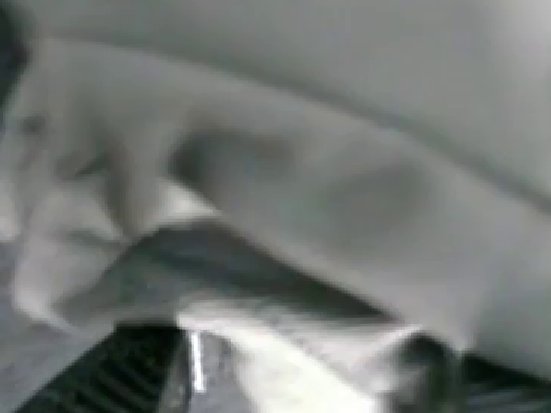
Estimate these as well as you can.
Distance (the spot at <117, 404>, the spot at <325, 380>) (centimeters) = 3
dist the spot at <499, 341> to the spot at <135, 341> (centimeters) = 5
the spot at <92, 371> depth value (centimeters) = 10
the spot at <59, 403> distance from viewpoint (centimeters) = 9
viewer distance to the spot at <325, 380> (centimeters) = 10
